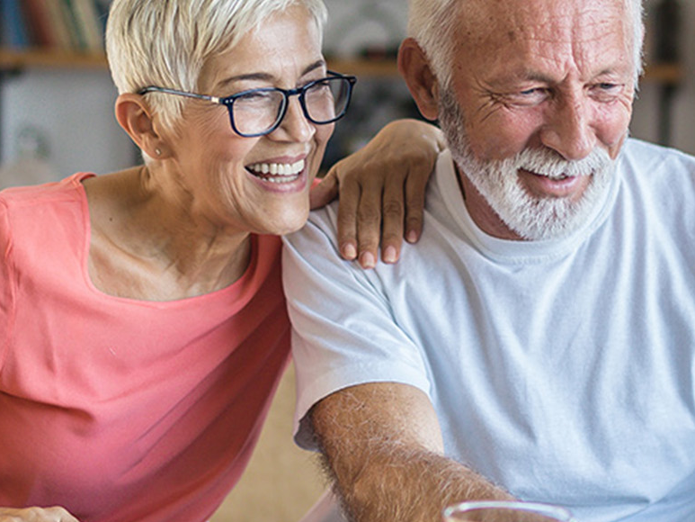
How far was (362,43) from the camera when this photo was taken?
5100 millimetres

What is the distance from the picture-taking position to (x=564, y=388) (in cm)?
145

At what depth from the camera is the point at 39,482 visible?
4.70 ft

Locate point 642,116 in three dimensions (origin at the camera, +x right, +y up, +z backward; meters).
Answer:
(1.15, 0.56, -5.16)

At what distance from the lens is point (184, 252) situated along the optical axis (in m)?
1.43

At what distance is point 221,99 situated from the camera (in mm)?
1339

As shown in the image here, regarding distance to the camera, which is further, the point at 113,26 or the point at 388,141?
the point at 388,141

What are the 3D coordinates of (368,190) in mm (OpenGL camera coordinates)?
(24, 82, -1521)

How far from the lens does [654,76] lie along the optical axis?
480 cm

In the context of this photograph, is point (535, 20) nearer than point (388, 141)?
Yes

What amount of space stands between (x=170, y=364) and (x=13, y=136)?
398cm

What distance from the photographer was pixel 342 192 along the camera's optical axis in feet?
5.00

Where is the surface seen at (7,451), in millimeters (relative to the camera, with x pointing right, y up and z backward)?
(-372, -208, -1428)

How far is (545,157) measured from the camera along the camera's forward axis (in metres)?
1.41

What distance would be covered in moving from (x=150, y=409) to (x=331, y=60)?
347 centimetres

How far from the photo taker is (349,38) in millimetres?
5121

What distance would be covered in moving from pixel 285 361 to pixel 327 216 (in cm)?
19

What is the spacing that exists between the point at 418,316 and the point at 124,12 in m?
0.46

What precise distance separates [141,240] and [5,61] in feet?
11.8

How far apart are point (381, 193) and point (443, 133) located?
0.33 ft

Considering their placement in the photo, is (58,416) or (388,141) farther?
(388,141)
